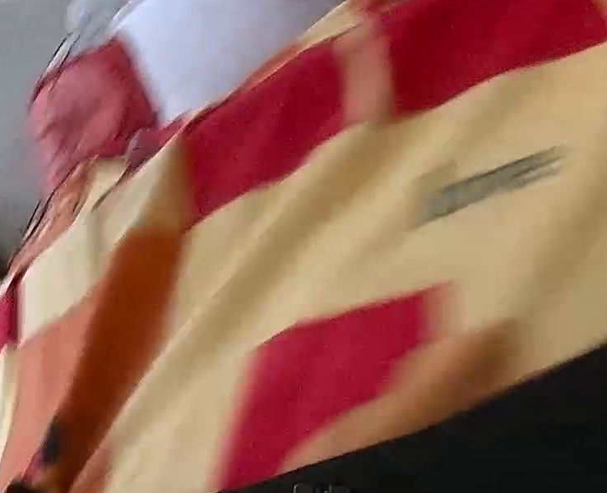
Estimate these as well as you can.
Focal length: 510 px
- What's the camera depth reading for the pants near 599,463? Roughly is fine.
- The pants near 599,463 sit about 3 inches away.
- Estimate the distance between the camera and the spot at 141,320. Roughly is fine.
- Around 10 inches.
- Please report the distance between the lens and the spot at 122,228. Roughly is fine.
- About 13 inches from the camera.
- How far off is the spot at 266,5 from whoever took this picture? Roughly is fine.
- About 28 inches from the camera.
- Which sits in front relative to the camera, the spot at 322,159 or the spot at 280,9?
- The spot at 322,159, it seems.
- Can you tell how far the spot at 25,63 is from the camera? Roughly is fine.
- Close to 50 inches.
- Depth reading at the spot at 577,206? Roughly is fine.
- I'd estimate 6 inches.
